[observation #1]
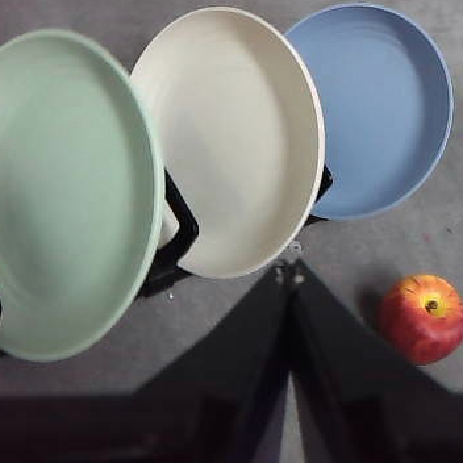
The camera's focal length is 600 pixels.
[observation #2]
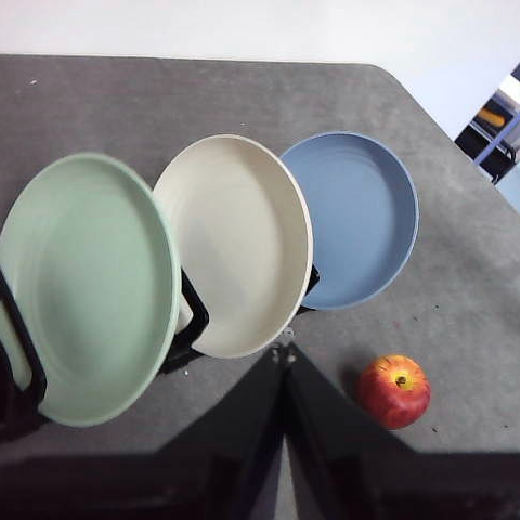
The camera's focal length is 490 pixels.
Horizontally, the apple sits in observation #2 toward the right.
